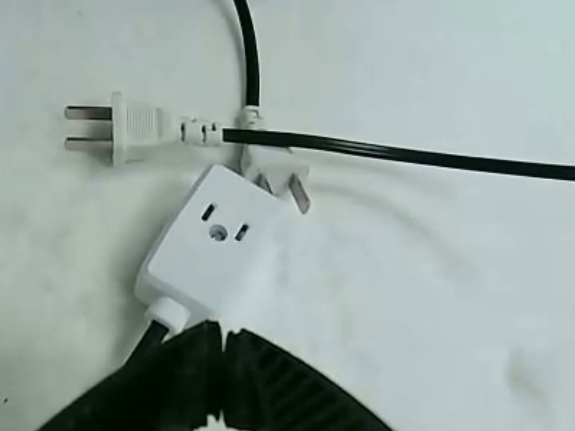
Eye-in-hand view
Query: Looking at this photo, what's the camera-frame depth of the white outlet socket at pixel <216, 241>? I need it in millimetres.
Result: 215 millimetres from the camera.
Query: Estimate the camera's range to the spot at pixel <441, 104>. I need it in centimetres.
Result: 31.3 centimetres.
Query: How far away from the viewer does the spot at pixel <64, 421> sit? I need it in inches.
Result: Somewhere near 4.0 inches.
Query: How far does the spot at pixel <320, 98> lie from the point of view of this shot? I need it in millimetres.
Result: It's 288 millimetres away.
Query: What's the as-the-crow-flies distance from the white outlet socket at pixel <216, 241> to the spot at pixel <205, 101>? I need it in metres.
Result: approx 0.076 metres
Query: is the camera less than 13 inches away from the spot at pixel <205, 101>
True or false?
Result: True
